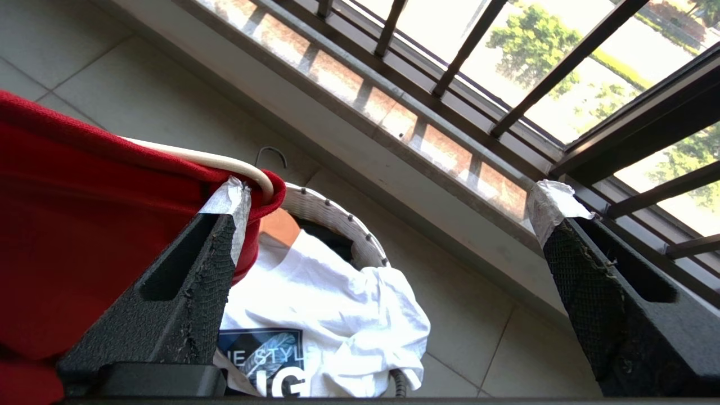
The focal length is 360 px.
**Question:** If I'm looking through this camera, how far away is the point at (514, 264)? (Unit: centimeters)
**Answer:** About 81.3 cm.

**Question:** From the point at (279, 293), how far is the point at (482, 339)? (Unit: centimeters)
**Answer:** About 59.8 cm.

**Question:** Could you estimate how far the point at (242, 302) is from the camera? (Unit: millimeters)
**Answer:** About 453 mm.

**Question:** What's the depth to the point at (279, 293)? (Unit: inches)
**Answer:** About 18.6 in.

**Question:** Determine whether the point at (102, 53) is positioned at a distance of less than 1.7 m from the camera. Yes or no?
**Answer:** Yes.

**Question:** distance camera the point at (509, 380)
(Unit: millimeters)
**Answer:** About 846 mm.

